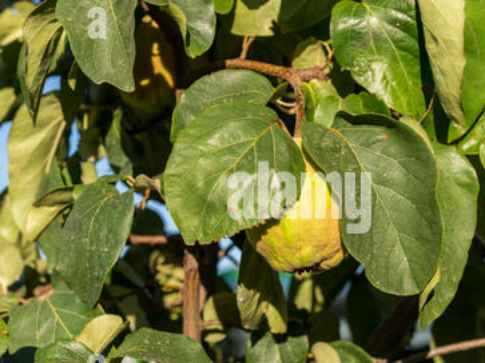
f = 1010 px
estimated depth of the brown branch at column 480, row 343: 78 cm.
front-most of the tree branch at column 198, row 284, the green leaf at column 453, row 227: The green leaf.
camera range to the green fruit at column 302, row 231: 62 cm.
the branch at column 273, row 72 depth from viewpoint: 69 cm.
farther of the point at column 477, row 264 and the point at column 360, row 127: The point at column 477, row 264.
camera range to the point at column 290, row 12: 68 cm.
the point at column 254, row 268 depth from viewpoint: 72 cm.
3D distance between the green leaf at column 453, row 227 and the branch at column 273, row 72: 17 cm.
